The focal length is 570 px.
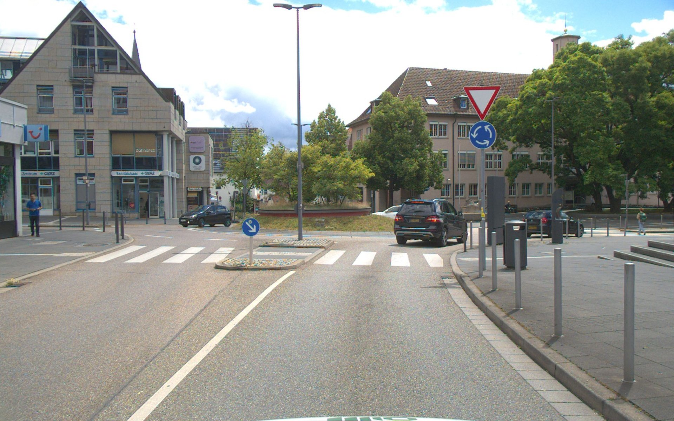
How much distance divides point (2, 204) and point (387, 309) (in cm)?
1979

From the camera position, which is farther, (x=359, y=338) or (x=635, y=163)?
(x=635, y=163)

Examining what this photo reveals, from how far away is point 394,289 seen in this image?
1043cm

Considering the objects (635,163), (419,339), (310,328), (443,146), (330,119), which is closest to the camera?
(419,339)

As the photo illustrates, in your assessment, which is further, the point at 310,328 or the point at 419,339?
the point at 310,328

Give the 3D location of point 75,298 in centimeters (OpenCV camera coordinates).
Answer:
(-449, 147, 953)

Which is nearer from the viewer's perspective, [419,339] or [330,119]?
[419,339]

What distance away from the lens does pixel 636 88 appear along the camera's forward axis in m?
50.2

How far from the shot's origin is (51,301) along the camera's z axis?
30.5 feet

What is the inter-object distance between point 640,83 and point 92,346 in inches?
2135

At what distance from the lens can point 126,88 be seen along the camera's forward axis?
46.3 meters

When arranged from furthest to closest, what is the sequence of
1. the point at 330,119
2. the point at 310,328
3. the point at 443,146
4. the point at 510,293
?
the point at 330,119 → the point at 443,146 → the point at 510,293 → the point at 310,328

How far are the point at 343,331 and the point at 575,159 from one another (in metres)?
55.4

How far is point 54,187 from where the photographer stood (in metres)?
46.8

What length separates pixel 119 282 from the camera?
11370 mm

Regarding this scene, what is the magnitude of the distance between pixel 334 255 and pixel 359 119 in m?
60.6

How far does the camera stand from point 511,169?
58356mm

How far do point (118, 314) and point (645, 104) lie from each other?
51491mm

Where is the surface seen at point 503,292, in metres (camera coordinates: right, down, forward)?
(2.59, 1.31, 9.11)

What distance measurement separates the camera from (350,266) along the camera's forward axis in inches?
556

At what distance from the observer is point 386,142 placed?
60222 millimetres

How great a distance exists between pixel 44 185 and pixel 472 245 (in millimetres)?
38702

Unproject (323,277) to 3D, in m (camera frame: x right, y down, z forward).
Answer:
(-0.40, 1.41, 11.88)
